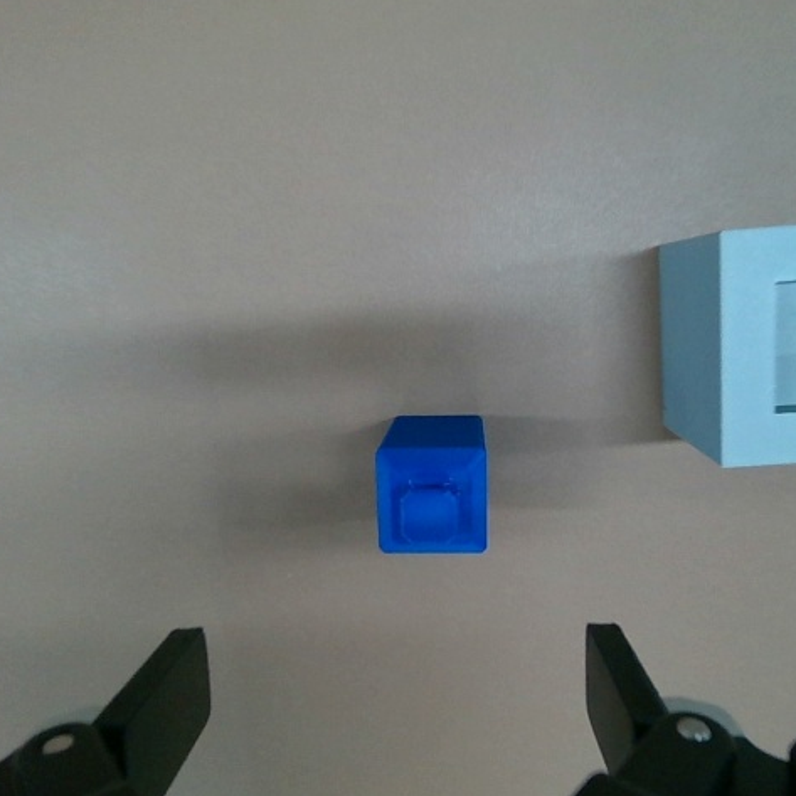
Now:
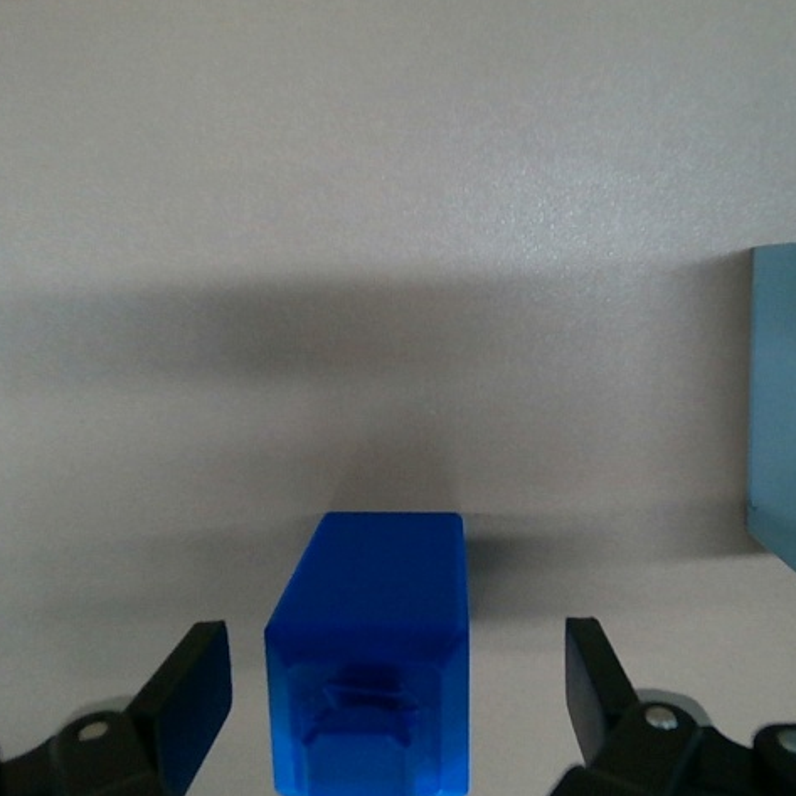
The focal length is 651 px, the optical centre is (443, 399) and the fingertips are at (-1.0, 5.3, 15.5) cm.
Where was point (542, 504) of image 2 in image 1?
[532, 408]
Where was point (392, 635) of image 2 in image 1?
[446, 452]
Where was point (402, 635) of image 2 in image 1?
[451, 452]
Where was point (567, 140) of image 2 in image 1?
[543, 183]
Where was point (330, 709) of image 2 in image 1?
[414, 491]
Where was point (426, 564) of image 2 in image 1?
[461, 431]
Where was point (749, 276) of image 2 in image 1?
[657, 264]
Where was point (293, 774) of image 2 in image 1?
[391, 526]
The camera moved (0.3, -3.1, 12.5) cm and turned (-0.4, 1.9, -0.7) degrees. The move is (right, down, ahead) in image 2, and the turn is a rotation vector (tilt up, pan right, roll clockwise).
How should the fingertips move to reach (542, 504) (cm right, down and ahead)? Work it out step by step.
Same point in image 1: (532, 408)
Lens distortion: small
Without the rotation = (532, 408) rotated by (0.4, -1.9, 0.7) degrees = (510, 404)
Parallax in y = 404 - 504 = -100 px
Pixels from centre = 404 - 399 = 5 px
Depth = (focal length * move down - pixels from centre * move ahead) / parallax = (651 * (-3.1) - 5 * 12.5) / (-100) = (-2018.1 - 62.5) / (-100) = -2080.6 / (-100) = 20.8 cm
Right of the camera = (x - centre x) * depth / focal length = (542 - 443) * 20.8 / 651 = 3.2 cm
Down from the camera = (y - centre y) * depth / focal length = (504 - 399) * 20.8 / 651 = 3.4 cm
Offset = (right, down, depth) - fingertips = (3.2, 3.4, 20.8) - (-1.0, 5.3, 15.5) = (4.2, -1.9, 5.3) cm
Would the fingertips close on that exact spot? no
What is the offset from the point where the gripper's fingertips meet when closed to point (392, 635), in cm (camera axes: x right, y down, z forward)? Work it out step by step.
Same point in image 1: (446, 452)
Lens distortion: small
Without the rotation = (446, 452) rotated by (0.4, -1.9, 0.7) degrees = (424, 447)
Parallax in y = 447 - 635 = -188 px
Pixels from centre = 447 - 399 = 48 px
Depth = (focal length * move down - pixels from centre * move ahead) / parallax = (651 * (-3.1) - 48 * 12.5) / (-188) = (-2018.1 - 600) / (-188) = -2618.1 / (-188) = 13.9 cm
Right of the camera = (x - centre x) * depth / focal length = (392 - 443) * 13.9 / 651 = -1.1 cm
Down from the camera = (y - centre y) * depth / focal length = (635 - 399) * 13.9 / 651 = 5.0 cm
Offset = (right, down, depth) - fingertips = (-1.1, 5.0, 13.9) - (-1.0, 5.3, 15.5) = (-0.1, -0.3, -1.6) cm
Would the fingertips close on that exact spot? yes
